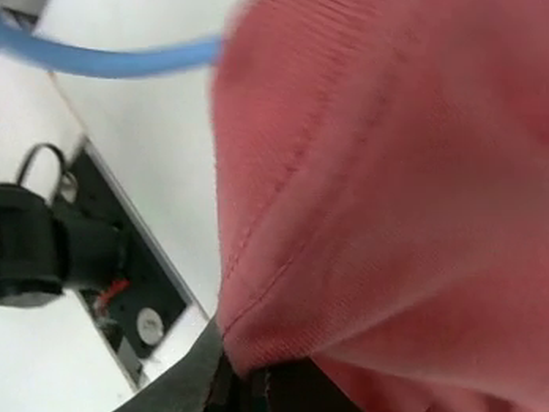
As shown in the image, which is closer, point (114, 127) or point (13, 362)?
point (114, 127)

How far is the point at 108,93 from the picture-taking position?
1.884 ft

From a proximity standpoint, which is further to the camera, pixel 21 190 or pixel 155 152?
pixel 155 152

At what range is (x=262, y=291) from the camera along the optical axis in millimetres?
107

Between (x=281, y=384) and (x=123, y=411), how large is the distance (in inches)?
0.89

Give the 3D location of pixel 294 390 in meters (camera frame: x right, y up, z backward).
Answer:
(0.003, -0.026, -0.087)

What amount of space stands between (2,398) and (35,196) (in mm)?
342

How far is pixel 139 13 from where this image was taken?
548mm

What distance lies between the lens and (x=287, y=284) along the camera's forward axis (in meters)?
0.107

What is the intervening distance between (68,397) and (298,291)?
56.9cm

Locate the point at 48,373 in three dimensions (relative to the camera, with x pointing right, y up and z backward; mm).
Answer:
(-232, -171, -632)

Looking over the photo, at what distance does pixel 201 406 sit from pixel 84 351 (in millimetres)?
551

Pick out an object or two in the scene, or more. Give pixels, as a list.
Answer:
- t-shirt (478, 161)
- pale-blue hanger (70, 51)

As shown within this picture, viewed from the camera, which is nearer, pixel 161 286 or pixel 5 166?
pixel 161 286

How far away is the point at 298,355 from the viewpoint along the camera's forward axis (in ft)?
0.358

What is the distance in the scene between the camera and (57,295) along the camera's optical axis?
475mm

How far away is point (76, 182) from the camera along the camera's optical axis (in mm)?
590

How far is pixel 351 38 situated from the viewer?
11.2 centimetres
